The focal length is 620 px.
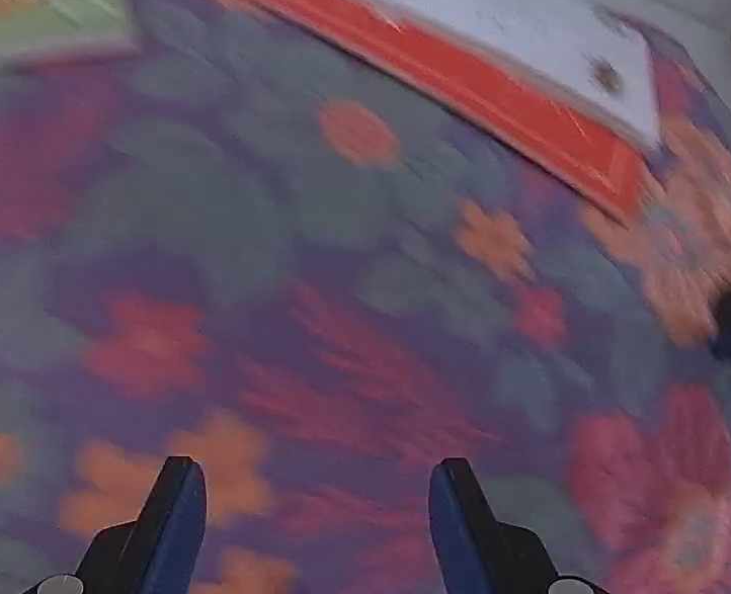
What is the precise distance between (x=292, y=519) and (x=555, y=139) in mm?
203

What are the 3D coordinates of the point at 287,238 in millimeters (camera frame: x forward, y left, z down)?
(199, 25, -19)

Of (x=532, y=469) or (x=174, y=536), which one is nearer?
(x=174, y=536)

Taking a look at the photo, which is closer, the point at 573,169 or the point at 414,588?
the point at 414,588

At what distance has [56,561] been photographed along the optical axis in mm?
128

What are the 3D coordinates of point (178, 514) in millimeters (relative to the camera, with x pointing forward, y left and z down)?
(94, 30, 36)

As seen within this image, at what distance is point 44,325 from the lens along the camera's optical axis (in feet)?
0.518

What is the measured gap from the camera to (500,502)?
0.175 meters

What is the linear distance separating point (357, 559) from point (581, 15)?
13.86 inches

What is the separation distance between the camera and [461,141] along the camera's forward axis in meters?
0.254

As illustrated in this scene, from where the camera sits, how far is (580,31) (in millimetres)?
338

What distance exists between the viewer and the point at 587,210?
0.842ft

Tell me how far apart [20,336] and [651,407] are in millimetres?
213

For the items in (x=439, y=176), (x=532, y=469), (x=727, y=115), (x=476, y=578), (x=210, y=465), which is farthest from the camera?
(x=727, y=115)

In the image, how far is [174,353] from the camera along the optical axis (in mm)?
167

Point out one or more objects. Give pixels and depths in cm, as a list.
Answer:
- purple floral cloth (277, 298): 18.7 cm

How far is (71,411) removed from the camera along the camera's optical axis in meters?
0.149

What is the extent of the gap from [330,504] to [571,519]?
0.078 m
